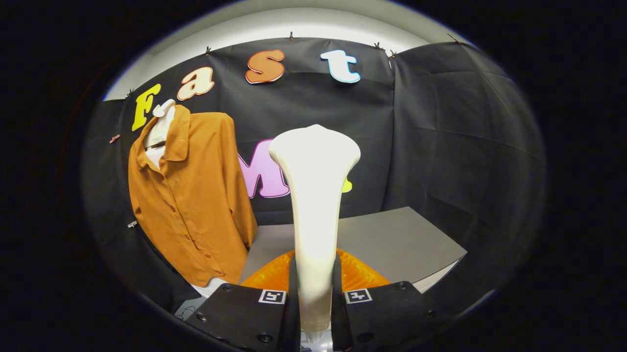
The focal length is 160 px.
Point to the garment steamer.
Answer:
[313,195]

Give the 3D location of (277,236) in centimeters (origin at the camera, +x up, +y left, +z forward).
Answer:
(-17.9, 11.6, 42.5)

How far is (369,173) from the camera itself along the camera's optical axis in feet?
2.93

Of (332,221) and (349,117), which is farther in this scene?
(349,117)

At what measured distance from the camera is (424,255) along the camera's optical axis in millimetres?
272

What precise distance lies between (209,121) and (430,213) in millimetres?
1034

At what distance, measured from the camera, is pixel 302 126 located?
0.72m

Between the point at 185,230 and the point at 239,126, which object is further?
the point at 239,126

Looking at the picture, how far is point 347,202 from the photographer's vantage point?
923 millimetres

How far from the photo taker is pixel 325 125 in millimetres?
745

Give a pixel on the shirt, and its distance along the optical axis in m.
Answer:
(193, 205), 0.305 m

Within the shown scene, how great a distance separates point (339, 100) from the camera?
712 mm

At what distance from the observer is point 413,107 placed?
67.4 cm

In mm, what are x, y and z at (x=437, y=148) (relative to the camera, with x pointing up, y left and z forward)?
(195, -594, 617)

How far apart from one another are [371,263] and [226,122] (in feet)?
1.59

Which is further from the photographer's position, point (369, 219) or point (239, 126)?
point (239, 126)

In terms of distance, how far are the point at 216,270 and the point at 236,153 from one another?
1.300 ft

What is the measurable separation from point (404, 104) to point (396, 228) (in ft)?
2.58

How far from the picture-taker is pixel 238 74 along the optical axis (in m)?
0.56
